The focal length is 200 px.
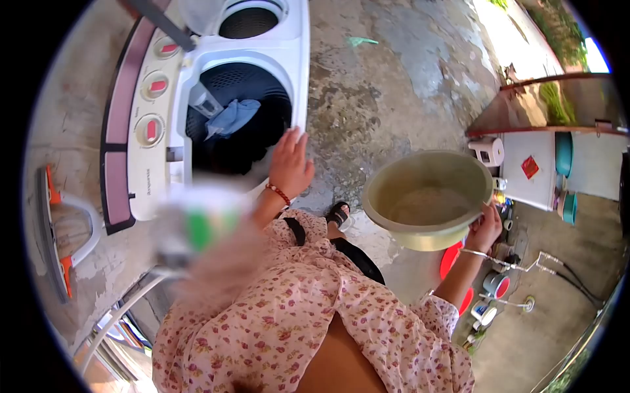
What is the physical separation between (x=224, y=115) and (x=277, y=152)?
55.9 centimetres

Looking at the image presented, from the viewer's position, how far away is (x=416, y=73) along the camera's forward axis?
1.432 meters

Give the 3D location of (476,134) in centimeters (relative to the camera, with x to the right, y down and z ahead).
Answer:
(154.0, -65.1, 163.0)

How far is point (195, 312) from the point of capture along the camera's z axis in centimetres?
18.5

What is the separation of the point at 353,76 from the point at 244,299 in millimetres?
1533

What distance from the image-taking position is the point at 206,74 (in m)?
0.453

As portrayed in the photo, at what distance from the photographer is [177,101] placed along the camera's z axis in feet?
1.175

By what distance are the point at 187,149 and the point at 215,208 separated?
0.191 meters

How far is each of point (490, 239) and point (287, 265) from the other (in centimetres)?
38.1

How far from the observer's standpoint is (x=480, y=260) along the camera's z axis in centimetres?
30.0

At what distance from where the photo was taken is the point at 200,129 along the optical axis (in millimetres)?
686

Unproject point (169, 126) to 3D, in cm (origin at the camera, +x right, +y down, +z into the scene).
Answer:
(-38.6, -16.9, 35.4)

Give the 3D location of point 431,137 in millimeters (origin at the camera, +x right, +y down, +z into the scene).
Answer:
(883, -512, 1549)

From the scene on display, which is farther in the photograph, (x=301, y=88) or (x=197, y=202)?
(x=301, y=88)

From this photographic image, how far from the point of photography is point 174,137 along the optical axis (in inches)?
14.52

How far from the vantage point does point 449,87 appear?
152.8 cm

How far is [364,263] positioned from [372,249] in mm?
1122

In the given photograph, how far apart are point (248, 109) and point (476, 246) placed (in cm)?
95.9

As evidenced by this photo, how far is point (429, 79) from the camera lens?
57.31 inches
